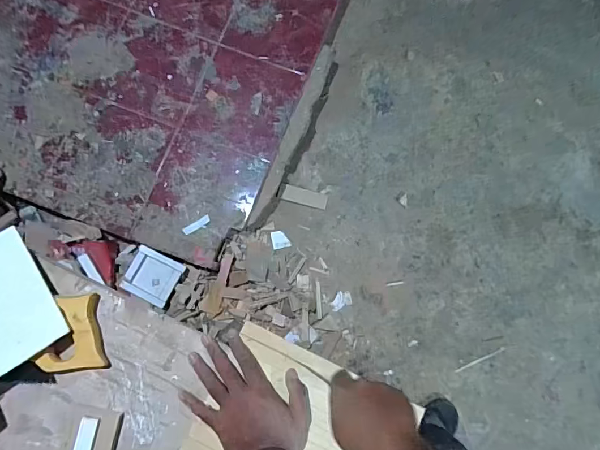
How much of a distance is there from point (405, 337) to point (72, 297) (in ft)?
3.211

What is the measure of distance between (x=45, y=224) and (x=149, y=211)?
13.39 inches

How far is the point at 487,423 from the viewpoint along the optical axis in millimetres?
1162

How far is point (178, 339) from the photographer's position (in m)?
0.510

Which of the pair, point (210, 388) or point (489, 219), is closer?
point (210, 388)

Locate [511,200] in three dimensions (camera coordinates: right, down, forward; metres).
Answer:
(0.689, -0.078, 1.251)

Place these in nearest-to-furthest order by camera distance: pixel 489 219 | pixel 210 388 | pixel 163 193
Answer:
pixel 210 388
pixel 163 193
pixel 489 219

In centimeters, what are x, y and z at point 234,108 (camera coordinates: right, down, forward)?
(-19.8, -35.1, 116.2)

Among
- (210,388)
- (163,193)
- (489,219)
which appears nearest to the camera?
(210,388)

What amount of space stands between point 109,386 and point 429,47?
1359mm

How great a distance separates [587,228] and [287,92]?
1066 mm

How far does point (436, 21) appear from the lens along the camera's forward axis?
1332 mm

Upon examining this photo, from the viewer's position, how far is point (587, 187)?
1.275 meters

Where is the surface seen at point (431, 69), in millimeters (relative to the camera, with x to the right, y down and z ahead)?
(447, -532, 1313)

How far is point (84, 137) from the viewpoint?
1.138 meters

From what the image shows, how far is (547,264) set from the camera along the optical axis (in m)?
1.225

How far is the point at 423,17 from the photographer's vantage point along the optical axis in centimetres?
133.3

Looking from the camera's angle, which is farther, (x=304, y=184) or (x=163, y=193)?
(x=304, y=184)

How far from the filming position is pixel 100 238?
112.7 centimetres

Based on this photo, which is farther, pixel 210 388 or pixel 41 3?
pixel 41 3

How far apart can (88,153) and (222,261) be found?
51.0cm

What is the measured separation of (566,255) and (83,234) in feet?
4.875

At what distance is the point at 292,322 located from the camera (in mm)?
1167
